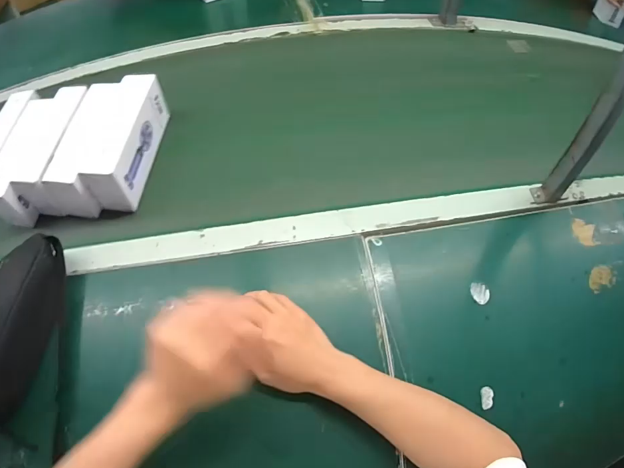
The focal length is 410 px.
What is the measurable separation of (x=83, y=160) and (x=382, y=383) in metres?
0.464

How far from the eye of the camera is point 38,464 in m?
0.376

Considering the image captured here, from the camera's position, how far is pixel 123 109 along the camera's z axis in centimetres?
52.1

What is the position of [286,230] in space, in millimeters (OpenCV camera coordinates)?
(-35, -4, 548)

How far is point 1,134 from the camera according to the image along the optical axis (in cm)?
50.1

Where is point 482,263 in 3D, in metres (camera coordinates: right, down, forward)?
(0.248, 0.038, 0.549)

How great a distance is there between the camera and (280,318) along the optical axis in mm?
447

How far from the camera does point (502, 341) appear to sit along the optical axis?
0.504 m

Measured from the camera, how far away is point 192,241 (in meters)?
0.535

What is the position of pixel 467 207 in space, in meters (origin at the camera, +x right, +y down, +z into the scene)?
(0.237, -0.039, 0.585)

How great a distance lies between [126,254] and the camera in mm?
521

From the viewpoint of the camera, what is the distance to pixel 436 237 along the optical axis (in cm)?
56.1

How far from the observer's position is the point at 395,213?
571mm

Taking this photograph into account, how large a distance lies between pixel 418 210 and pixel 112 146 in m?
0.433

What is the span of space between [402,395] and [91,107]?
0.570 meters
